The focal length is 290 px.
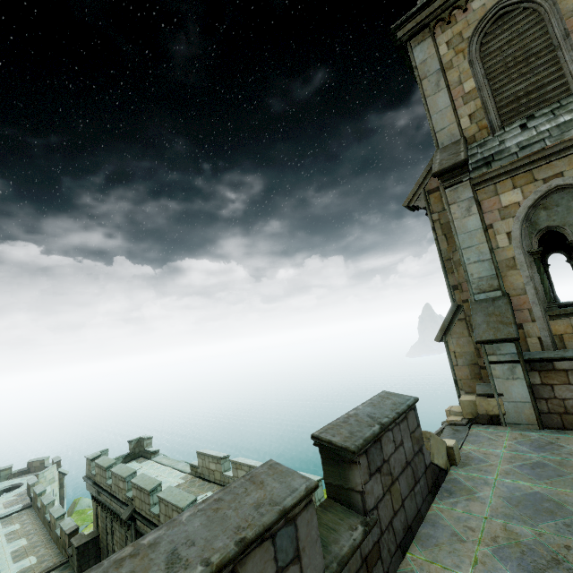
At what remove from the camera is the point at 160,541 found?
7.23ft

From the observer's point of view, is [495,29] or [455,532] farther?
[495,29]

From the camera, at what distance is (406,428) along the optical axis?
15.4 feet

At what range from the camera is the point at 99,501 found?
1788cm

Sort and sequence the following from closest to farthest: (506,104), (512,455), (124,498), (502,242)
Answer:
(512,455) < (502,242) < (506,104) < (124,498)

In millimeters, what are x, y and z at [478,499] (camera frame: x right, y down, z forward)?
(3150, 3488, 4699)

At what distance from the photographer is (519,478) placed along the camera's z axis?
16.6ft

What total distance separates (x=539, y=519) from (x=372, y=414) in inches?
103

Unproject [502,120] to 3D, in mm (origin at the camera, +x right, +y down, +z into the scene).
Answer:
(6409, -4923, 8492)

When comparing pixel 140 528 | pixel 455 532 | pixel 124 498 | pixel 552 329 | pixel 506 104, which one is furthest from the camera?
pixel 124 498

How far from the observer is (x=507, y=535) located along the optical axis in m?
3.88

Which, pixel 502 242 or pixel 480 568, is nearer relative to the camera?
pixel 480 568

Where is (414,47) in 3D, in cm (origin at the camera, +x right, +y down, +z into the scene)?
(456, -850, 1016)

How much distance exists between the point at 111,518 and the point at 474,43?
1081 inches

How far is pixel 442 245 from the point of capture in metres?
9.48

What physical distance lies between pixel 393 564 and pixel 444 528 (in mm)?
1139

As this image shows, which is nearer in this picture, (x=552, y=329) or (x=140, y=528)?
(x=552, y=329)

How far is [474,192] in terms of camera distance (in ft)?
26.7

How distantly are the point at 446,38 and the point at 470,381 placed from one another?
11.2 metres

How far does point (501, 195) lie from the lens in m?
7.80

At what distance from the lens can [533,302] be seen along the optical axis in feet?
23.9

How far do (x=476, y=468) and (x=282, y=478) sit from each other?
4.85m

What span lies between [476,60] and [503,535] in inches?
468
